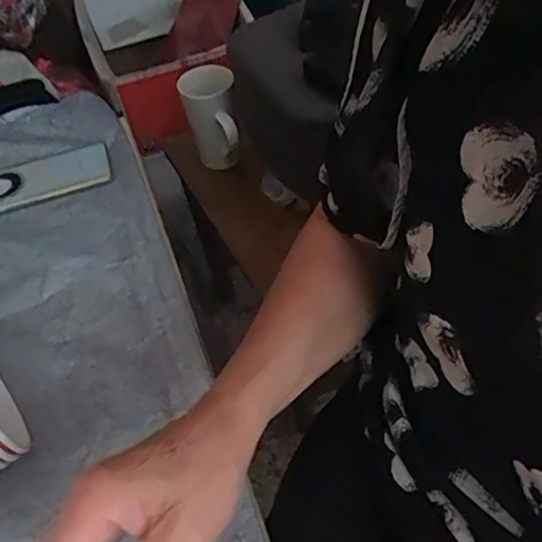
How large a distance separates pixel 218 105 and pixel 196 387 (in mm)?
520

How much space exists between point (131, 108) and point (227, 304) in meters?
0.530

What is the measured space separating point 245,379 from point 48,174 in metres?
0.464

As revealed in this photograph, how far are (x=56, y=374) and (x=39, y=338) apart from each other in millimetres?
46

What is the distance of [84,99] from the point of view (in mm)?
790

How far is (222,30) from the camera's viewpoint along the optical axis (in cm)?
152.0

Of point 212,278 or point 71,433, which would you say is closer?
point 71,433

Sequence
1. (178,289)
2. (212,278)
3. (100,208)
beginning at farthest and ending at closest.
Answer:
(212,278) > (100,208) > (178,289)

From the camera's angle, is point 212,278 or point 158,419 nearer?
point 158,419

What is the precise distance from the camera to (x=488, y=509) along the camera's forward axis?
1.179ft

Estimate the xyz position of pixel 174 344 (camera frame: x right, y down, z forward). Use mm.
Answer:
(-85, 65, 502)

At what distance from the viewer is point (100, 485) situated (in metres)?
0.265

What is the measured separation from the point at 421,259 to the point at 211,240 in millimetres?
978

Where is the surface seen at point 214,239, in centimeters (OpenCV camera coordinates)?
(-12.5, -7.0, 127.5)

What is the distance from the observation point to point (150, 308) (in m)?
0.533

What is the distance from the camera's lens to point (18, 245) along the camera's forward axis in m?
0.603

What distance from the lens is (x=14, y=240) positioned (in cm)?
60.9

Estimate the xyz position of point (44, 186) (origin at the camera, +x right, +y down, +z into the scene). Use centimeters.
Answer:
(-26.4, -9.8, 66.5)

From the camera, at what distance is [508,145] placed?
0.840ft

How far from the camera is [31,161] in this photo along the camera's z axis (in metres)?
0.693

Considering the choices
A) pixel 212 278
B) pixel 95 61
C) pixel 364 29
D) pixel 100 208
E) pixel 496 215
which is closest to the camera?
pixel 496 215

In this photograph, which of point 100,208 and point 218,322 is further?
point 218,322

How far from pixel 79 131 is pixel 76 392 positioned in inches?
15.72
